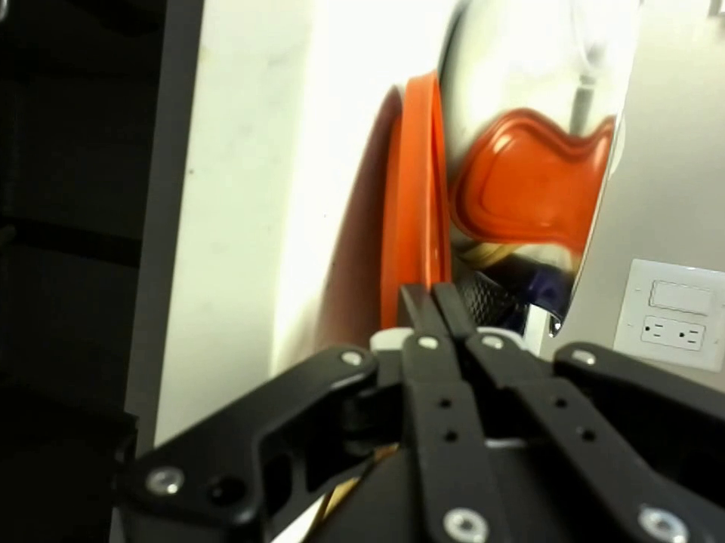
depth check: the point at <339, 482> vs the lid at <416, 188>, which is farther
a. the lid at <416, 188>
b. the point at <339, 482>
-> a.
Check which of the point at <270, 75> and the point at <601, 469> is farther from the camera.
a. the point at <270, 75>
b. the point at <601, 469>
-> a.
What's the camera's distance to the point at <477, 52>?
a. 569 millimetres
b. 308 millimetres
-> b.
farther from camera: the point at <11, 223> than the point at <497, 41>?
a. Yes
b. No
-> a.
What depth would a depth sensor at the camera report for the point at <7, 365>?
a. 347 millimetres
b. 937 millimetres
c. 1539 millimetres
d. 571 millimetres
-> b.
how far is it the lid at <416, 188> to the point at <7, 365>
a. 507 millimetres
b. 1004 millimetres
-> b.
